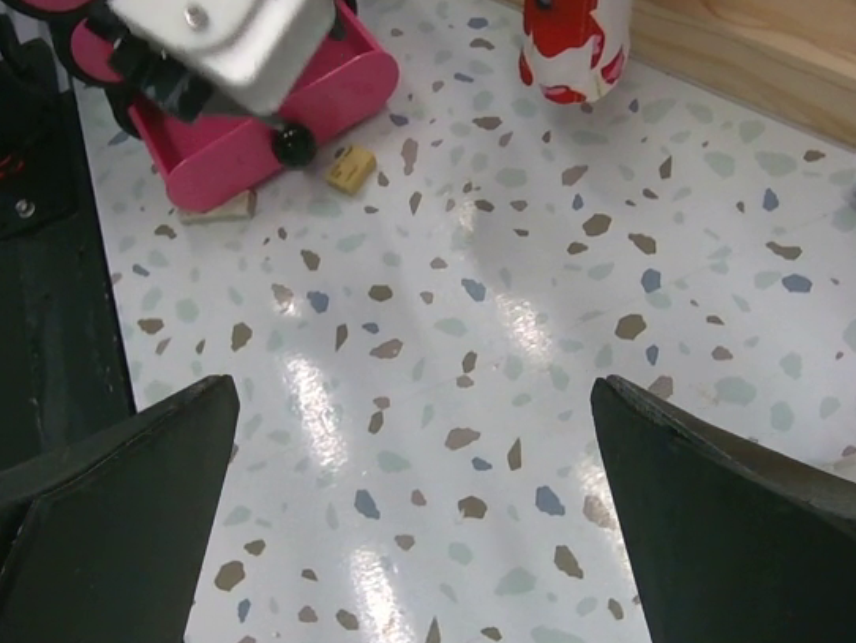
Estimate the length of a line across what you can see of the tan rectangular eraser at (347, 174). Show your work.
Actual size ≈ 3.4 cm
Endpoints: (337, 188), (366, 151)
Size in the image = √((366 - 337)² + (188 - 151)²) = 47 px
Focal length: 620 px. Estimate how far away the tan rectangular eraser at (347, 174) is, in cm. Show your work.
Distance = focal length × actual size / size in the image = 620 × 3.4 / 47 = 44.9 cm
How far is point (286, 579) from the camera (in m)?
0.349
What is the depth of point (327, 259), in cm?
42.1
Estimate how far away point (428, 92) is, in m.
0.459
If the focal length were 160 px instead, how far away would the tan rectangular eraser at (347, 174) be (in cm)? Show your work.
Distance = focal length × actual size / size in the image = 160 × 3.4 / 47 = 11.6 cm
